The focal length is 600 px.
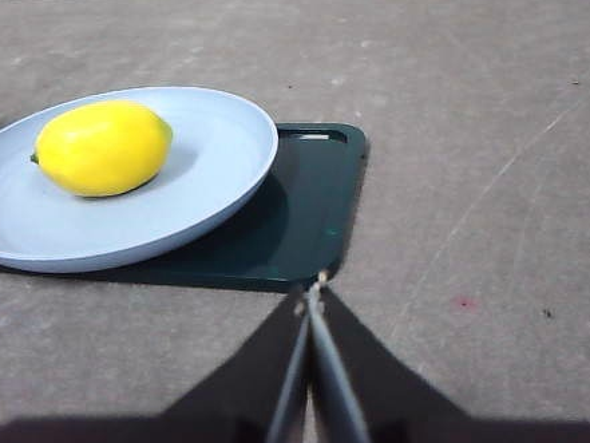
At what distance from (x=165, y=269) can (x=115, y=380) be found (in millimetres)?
65

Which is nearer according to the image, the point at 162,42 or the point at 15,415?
the point at 15,415

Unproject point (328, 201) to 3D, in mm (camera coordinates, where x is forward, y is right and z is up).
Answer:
(356, 20, 12)

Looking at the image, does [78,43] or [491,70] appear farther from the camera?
[78,43]

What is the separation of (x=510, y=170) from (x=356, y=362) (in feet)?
1.008

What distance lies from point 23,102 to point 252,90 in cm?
19.9

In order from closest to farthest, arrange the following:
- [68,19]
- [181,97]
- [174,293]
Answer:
[174,293]
[181,97]
[68,19]

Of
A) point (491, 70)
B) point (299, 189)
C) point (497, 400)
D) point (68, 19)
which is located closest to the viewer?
point (497, 400)

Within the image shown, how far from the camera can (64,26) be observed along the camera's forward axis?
26.60 inches

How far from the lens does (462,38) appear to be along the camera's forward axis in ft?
1.803

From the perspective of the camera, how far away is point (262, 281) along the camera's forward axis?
0.306 meters

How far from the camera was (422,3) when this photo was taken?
63.6cm

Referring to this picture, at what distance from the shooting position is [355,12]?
2.070 ft

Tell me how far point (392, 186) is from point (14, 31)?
1.712 feet

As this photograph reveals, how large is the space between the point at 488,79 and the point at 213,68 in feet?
0.792

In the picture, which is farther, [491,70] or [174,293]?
[491,70]

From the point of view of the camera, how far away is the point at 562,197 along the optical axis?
0.345 meters

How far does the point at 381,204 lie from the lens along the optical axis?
14.09 inches

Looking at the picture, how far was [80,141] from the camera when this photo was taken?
1.118ft

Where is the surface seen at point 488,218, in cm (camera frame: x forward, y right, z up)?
(33.6, 10.9, 0.2)

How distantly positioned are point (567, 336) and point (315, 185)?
167 millimetres

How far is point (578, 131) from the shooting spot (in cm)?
40.0

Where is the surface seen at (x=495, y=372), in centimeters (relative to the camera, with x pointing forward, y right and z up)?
(25.6, 8.4, -6.3)
